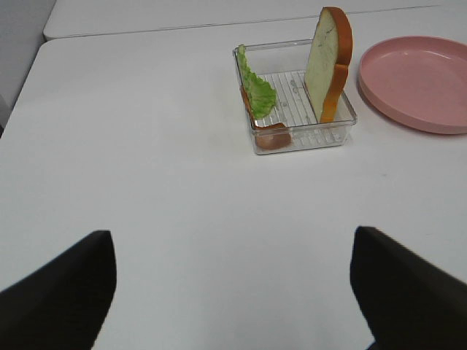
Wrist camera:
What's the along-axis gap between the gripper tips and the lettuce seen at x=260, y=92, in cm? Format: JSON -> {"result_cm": 41.4}
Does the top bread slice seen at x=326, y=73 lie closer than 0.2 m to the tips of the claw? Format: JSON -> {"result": false}
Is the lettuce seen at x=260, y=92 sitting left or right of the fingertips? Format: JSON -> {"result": "right"}
